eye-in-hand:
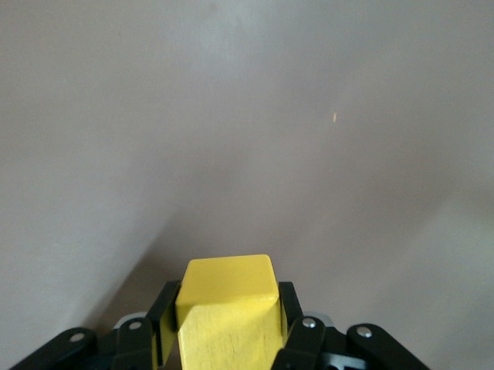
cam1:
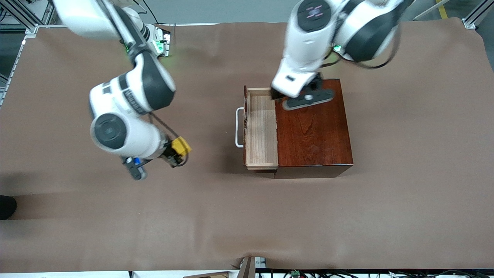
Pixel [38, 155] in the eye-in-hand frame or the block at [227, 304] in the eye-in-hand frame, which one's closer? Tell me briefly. It looks like the block at [227, 304] in the eye-in-hand frame is nearer.
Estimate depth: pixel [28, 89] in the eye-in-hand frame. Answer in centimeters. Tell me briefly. Depth: 33.0 cm.
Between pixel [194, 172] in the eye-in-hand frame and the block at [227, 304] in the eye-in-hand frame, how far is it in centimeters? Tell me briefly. roughly 27.1 cm
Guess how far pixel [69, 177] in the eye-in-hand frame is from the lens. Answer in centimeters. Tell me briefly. 36.2 cm.
